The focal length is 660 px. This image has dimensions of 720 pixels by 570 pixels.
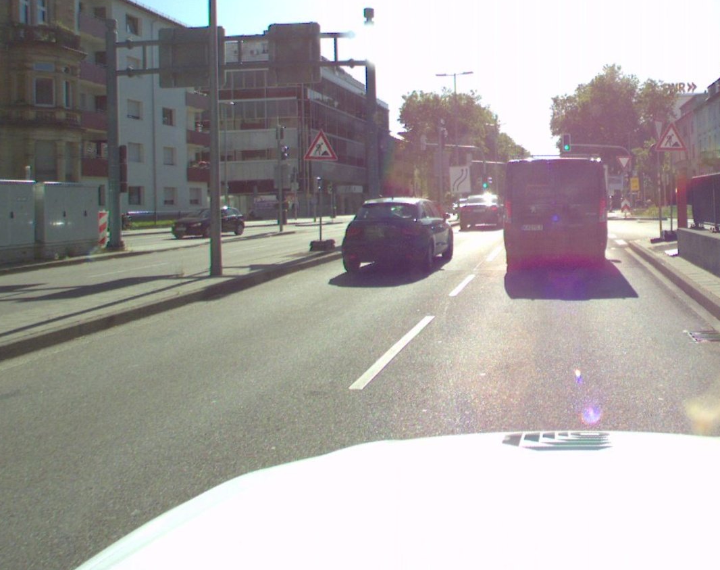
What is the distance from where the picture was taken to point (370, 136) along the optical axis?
21295mm

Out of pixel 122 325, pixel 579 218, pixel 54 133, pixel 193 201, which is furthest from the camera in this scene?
pixel 193 201

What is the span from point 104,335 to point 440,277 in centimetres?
543

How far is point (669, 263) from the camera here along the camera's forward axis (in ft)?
36.1

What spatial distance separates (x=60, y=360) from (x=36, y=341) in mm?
708

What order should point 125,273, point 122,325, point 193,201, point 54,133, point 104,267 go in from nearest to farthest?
point 122,325 < point 125,273 < point 104,267 < point 54,133 < point 193,201

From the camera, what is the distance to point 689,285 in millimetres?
8672

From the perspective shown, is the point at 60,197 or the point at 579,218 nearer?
the point at 579,218

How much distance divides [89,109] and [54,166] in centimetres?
811

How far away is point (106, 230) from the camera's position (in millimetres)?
24353

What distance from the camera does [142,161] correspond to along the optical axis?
47893 mm

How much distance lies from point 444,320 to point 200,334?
2.63 m

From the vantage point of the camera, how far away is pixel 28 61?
37.4m

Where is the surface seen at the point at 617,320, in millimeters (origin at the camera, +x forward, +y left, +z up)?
(7262, -2976, -462)

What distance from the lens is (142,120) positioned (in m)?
47.7

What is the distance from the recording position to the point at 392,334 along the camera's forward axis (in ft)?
24.4

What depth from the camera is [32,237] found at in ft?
69.9

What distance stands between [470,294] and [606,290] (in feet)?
6.72

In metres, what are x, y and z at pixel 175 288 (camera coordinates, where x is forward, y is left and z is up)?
(10.87, 2.51, 0.02)

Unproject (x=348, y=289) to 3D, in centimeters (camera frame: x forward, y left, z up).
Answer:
(1108, 7, -4)

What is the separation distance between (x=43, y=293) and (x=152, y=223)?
32315mm

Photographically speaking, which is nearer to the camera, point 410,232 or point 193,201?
point 410,232

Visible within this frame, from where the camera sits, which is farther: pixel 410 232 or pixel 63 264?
pixel 63 264
